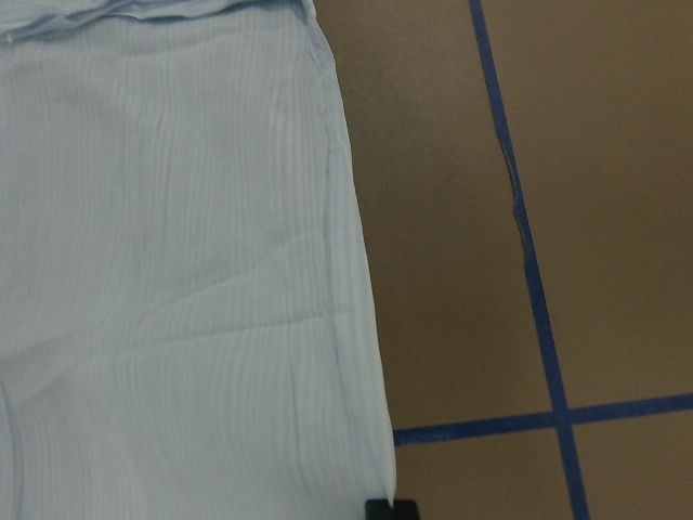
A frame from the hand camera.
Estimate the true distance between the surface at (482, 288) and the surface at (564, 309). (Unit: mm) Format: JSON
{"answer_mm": 57}

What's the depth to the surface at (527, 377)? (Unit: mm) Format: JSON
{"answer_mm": 336}

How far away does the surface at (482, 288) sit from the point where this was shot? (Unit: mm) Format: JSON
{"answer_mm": 358}

